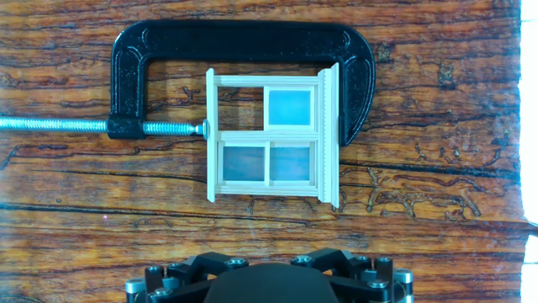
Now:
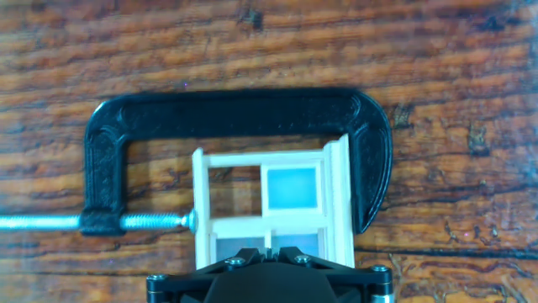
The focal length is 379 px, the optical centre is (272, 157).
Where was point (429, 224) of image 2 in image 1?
[402, 144]
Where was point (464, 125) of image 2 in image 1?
[436, 63]
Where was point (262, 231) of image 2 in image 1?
[263, 142]
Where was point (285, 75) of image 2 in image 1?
[287, 12]
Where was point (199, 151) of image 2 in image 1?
[211, 70]
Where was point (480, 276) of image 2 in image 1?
[443, 189]
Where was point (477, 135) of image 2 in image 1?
[446, 72]
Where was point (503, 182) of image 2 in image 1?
[465, 111]
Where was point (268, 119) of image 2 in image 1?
[272, 46]
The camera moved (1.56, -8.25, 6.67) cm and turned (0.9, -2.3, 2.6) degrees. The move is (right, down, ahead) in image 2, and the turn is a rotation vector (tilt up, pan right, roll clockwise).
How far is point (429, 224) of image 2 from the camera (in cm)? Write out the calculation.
Match in image 1: (402, 144)
Lens distortion: small
Corrected for the turn = (402, 144) rotated by (-0.9, 2.3, -2.6) degrees = (419, 143)
Disparity in y = 143 − 224 = -81 px
Pixels from centre = 143 − 157 = -14 px
Depth = (focal length × move down − pixels from centre × move ahead) ÷ disparity = (379 × (-8.25) − (-14) × 6.67) ÷ (-81) = (-3126.75 − (-93.38)) ÷ (-81) = -3033.37 ÷ (-81) = 37.4 cm
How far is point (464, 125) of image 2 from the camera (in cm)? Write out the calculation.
Match in image 1: (436, 63)
Lens distortion: small
Corrected for the turn = (436, 63) rotated by (-0.9, 2.3, -2.6) degrees = (449, 60)
Disparity in y = 60 − 125 = -65 px
Pixels from centre = 60 − 157 = -97 px
Depth = (focal length × move down − pixels from centre × move ahead) ÷ disparity = (379 × (-8.25) − (-97) × 6.67) ÷ (-65) = (-3126.75 − (-646.99)) ÷ (-65) = -2479.76 ÷ (-65) = 38.2 cm
